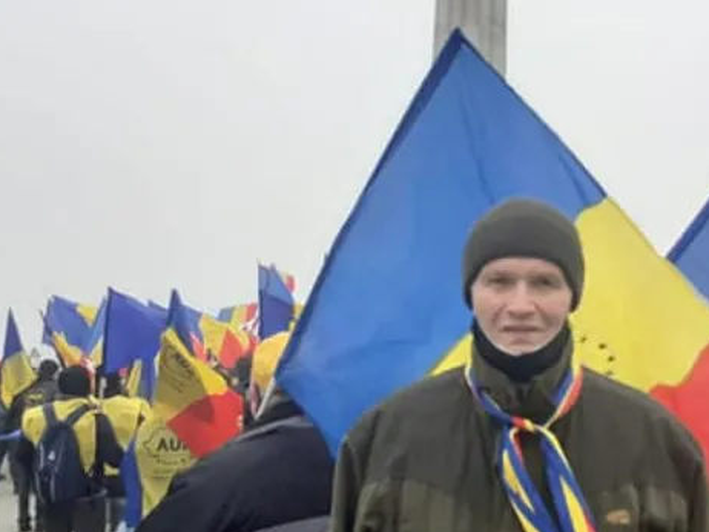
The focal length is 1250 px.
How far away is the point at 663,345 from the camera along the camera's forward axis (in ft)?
11.9

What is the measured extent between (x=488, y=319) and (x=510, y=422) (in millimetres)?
180

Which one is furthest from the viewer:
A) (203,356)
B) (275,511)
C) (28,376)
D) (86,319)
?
(86,319)

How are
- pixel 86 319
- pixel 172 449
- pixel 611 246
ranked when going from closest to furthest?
pixel 611 246 → pixel 172 449 → pixel 86 319

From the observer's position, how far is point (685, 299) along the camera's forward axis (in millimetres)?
3707

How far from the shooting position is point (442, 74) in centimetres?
367

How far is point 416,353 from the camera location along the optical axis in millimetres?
3365

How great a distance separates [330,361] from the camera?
3240 millimetres

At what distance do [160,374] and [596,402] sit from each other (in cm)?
513

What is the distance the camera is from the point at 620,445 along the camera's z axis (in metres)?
1.95

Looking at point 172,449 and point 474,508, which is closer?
point 474,508

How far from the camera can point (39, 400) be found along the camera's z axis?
1118 centimetres

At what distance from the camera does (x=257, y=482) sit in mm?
2862

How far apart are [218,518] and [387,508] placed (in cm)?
97

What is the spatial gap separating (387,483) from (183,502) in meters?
1.01

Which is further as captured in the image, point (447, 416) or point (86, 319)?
point (86, 319)

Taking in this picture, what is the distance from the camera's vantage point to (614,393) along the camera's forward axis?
79.6 inches

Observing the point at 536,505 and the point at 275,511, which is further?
the point at 275,511

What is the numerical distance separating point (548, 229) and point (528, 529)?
505 mm

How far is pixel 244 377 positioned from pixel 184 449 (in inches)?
118

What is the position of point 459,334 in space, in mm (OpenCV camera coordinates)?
(287, 188, 3405)

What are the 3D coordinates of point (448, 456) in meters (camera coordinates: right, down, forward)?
(0.15, 0.30, 1.97)

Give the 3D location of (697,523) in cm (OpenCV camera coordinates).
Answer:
(54, 41, 194)
